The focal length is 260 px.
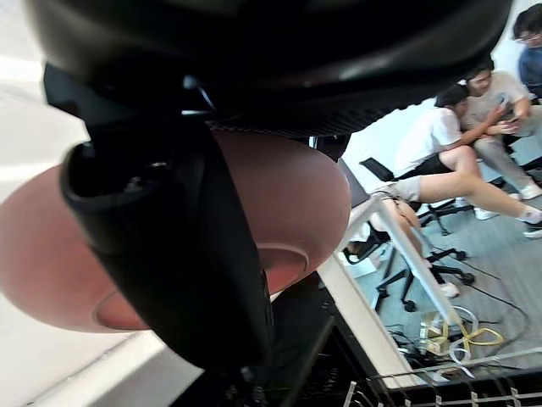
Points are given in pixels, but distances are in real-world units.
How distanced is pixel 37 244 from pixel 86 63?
0.063 m

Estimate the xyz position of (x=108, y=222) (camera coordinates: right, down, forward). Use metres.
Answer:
(-0.031, 0.003, 0.048)

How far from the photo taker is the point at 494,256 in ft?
4.828

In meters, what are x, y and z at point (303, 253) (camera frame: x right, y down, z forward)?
(0.013, 0.021, 0.116)

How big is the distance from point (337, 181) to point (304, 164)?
0.022 metres

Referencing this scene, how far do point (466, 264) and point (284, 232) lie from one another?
1.914 m

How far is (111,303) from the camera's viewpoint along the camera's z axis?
0.087 m

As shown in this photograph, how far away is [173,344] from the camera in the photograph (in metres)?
0.062

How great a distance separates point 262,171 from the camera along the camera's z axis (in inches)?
3.71

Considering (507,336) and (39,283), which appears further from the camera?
(507,336)

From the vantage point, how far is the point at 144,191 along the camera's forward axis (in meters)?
0.047

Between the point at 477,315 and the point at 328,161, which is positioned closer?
the point at 328,161

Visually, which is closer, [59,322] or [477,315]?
[59,322]

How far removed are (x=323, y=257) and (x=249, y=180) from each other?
0.060m

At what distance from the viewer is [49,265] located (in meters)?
0.079

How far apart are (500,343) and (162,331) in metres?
1.336

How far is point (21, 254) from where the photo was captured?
0.266 feet

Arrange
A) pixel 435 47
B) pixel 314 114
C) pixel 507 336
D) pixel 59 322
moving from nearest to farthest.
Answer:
1. pixel 435 47
2. pixel 314 114
3. pixel 59 322
4. pixel 507 336

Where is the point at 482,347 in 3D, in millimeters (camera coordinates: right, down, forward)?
(805, 545, 980)

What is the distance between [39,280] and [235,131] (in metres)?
0.079

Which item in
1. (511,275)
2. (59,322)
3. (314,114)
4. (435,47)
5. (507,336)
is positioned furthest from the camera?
(511,275)

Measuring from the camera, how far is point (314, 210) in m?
0.108

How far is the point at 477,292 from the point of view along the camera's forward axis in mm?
1286
